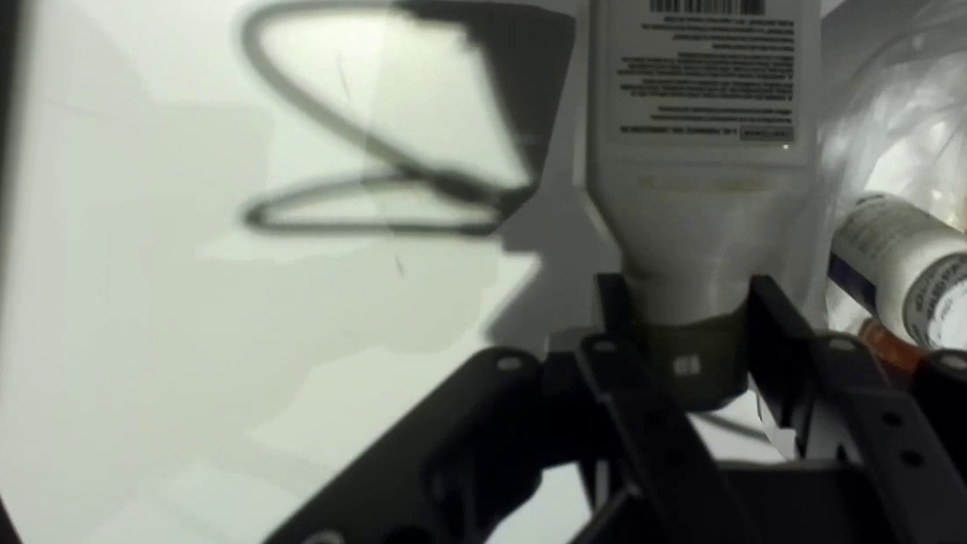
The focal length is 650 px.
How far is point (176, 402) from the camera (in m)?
0.295
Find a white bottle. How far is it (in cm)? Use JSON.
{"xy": [914, 270], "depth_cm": 24.1}
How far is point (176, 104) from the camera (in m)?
0.250
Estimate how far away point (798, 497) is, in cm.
9.0
